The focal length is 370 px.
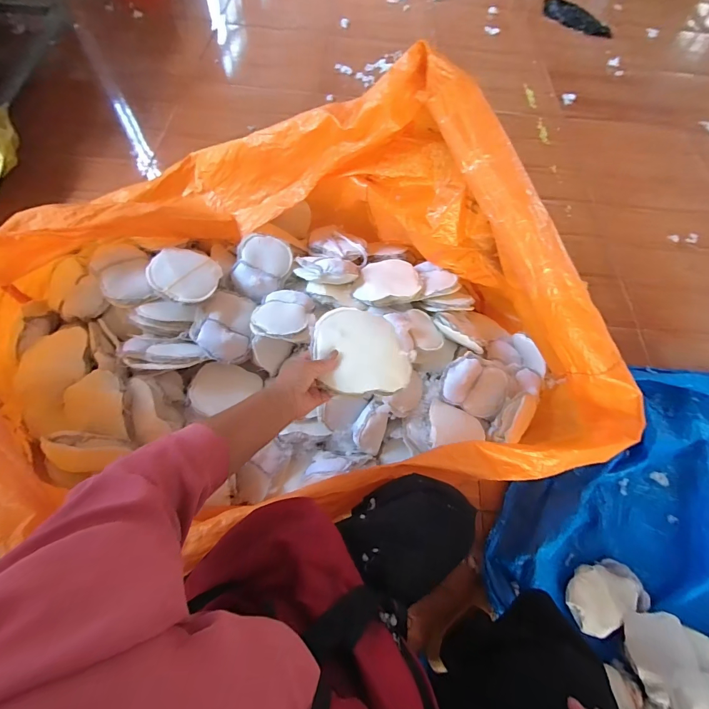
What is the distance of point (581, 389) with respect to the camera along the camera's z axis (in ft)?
2.580

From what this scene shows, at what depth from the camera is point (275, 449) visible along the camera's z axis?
0.857 metres

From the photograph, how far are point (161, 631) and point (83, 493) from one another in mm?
161

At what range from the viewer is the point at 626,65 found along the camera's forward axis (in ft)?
6.270

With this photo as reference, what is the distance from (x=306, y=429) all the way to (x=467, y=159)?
65.3cm

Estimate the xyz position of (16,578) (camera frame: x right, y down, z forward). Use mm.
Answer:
(-192, 127, 210)

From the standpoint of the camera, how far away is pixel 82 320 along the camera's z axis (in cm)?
88.4

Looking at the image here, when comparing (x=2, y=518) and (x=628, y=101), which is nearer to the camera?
(x=2, y=518)

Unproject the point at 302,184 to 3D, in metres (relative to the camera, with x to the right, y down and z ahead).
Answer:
(-0.129, -0.420, 0.911)

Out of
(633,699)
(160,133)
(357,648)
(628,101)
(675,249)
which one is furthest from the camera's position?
(628,101)

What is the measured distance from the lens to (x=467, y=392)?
90.9cm

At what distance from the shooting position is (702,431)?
1032 millimetres

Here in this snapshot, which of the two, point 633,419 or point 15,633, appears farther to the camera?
point 633,419

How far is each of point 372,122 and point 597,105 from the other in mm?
1792

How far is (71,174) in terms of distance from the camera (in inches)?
65.69

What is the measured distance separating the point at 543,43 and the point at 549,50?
82 millimetres

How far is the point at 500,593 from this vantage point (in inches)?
32.05

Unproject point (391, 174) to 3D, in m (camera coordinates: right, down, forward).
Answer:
(0.084, -0.414, 0.850)

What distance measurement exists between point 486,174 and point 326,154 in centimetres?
38.4

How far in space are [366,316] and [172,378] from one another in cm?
50.6

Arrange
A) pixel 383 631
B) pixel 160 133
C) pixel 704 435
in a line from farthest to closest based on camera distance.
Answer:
pixel 160 133 > pixel 704 435 > pixel 383 631

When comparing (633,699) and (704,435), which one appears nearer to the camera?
(633,699)

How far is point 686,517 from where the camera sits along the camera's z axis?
938 mm
